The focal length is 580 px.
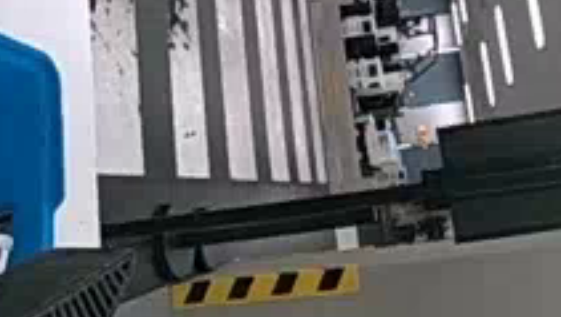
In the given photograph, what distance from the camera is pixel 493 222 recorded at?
165.5 centimetres

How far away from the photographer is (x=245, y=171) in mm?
3788

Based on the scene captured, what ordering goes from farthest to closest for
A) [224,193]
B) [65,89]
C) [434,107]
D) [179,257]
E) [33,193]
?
[434,107] > [224,193] > [179,257] > [65,89] > [33,193]

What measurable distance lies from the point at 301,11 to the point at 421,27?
3.724 m

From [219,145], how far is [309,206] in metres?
1.744

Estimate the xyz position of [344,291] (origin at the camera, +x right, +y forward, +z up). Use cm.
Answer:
(26.3, 238.1, -52.9)

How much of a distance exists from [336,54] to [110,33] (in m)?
5.604

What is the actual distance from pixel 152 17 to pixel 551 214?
6.253 ft

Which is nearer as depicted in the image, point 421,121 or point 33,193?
point 33,193

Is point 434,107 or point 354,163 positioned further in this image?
point 434,107

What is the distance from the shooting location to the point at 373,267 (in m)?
2.357

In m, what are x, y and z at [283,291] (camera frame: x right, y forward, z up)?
(0.019, 2.435, -0.534)

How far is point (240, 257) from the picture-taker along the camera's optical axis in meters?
3.322

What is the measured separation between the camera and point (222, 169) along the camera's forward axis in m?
3.347

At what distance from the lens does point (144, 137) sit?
8.178 feet

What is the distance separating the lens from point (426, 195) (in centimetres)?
159.3

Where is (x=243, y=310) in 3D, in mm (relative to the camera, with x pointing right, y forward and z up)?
(-143, 2481, -614)

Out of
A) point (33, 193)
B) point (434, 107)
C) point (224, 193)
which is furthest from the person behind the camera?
point (434, 107)

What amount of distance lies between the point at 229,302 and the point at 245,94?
1.802 m

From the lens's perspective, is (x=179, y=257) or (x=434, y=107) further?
(x=434, y=107)

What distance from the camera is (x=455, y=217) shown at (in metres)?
1.659

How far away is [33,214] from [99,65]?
5.943 ft

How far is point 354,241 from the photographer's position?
27.291 feet
